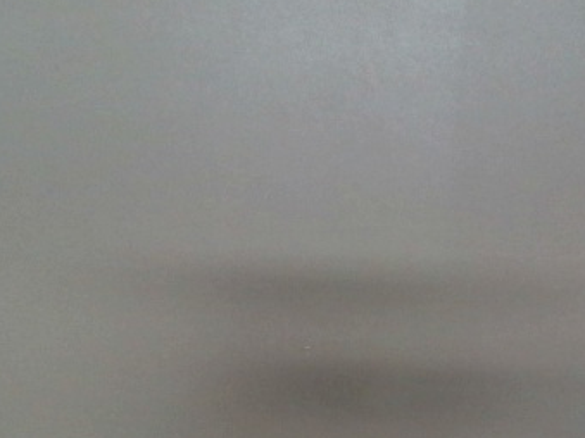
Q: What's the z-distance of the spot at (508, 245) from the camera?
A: 53.4 cm.
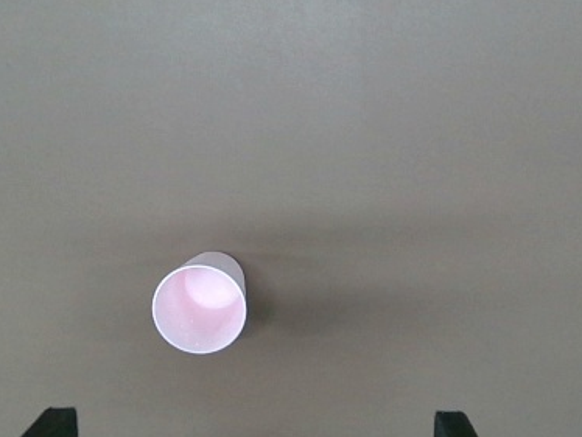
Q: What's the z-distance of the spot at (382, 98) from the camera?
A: 53.7 cm.
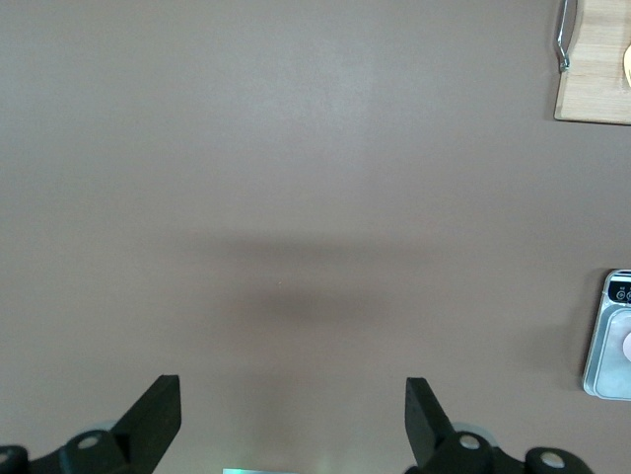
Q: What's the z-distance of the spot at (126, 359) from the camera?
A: 60.4 cm.
